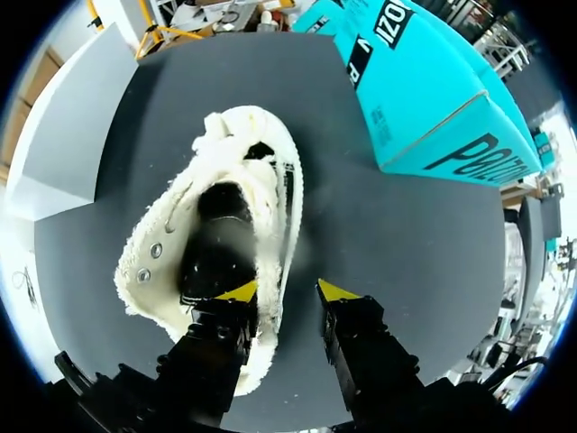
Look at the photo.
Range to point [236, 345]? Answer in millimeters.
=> about 63 mm
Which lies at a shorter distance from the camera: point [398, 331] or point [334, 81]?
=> point [398, 331]
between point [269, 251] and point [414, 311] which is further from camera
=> point [414, 311]
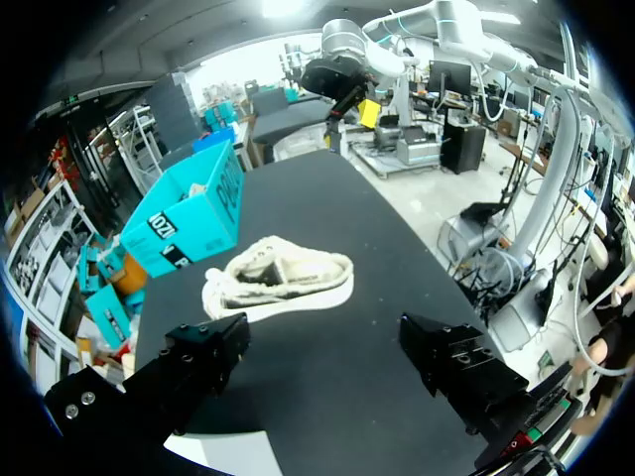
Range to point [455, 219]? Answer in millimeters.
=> about 962 mm
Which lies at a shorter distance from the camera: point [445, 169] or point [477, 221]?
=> point [477, 221]
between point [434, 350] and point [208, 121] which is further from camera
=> point [208, 121]
